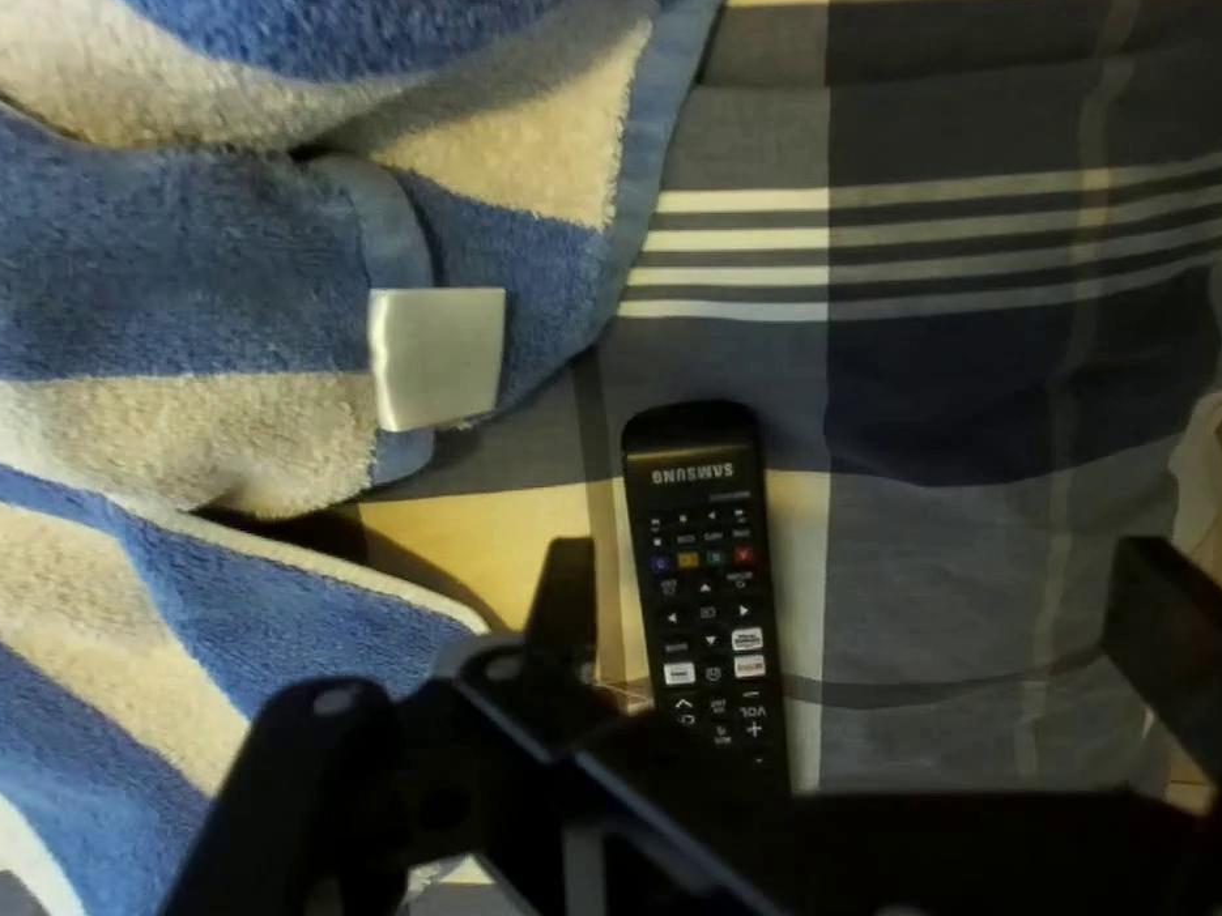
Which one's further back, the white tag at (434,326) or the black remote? The black remote.
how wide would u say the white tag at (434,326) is 1.3 inches.
